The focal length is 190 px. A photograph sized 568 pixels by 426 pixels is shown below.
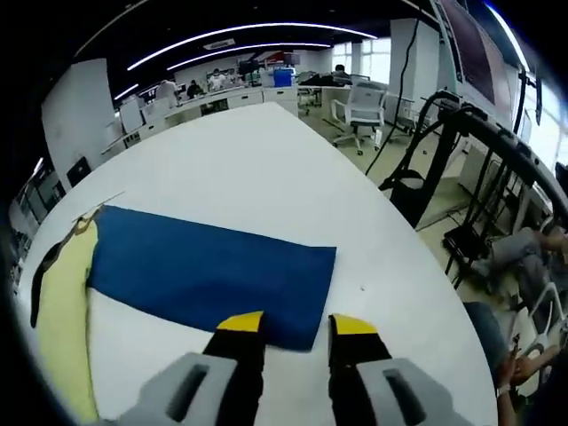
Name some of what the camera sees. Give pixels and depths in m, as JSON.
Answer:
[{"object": "blue sleeve", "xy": [204, 271], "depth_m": 0.159}]

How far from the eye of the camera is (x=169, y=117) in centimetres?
159.6

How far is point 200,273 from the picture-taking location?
15.7 centimetres

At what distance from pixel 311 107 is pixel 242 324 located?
4868 millimetres

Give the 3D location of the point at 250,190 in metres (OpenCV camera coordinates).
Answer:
(-0.058, -0.052, 0.248)

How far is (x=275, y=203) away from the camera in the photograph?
225mm

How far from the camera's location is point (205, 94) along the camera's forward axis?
3703 millimetres

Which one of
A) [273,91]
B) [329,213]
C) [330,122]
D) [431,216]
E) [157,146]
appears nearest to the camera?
[329,213]

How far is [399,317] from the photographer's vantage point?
0.402 ft

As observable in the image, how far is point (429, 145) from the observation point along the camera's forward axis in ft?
7.620

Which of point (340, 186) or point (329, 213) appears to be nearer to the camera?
point (329, 213)

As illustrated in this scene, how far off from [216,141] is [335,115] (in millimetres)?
1923

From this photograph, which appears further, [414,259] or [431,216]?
[431,216]

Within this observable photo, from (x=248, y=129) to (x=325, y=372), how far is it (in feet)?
1.813

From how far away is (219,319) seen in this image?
12.8cm

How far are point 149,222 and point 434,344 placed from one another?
1.176 ft

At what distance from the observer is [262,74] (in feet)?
6.379

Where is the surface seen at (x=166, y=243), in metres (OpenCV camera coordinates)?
(-0.149, 0.018, 0.183)
